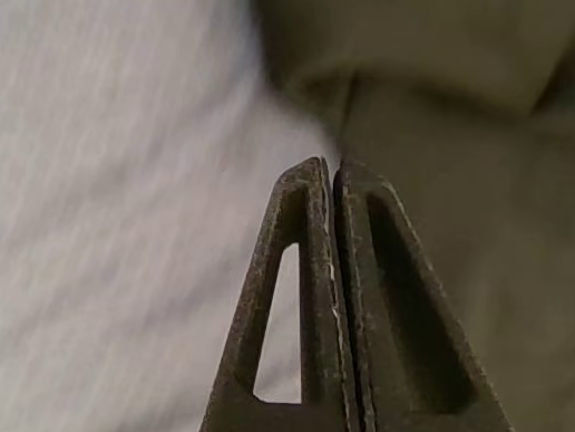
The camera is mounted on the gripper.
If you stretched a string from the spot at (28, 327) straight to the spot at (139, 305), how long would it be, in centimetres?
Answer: Looks like 3.6 centimetres.
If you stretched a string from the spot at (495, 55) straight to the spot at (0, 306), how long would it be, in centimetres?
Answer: Looks like 19.3 centimetres.
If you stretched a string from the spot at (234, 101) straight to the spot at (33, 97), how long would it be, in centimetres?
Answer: Looks like 6.3 centimetres.
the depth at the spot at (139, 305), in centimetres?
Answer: 24.5 centimetres or so.
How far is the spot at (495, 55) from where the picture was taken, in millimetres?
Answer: The spot at (495, 55) sits about 272 millimetres away.
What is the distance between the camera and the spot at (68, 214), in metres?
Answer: About 0.228 metres from the camera.
